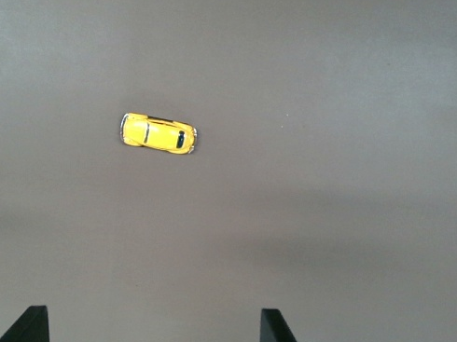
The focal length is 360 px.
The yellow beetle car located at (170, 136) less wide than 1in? No
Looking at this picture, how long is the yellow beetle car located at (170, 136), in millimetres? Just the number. 114
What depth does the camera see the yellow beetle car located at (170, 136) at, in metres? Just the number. 0.52
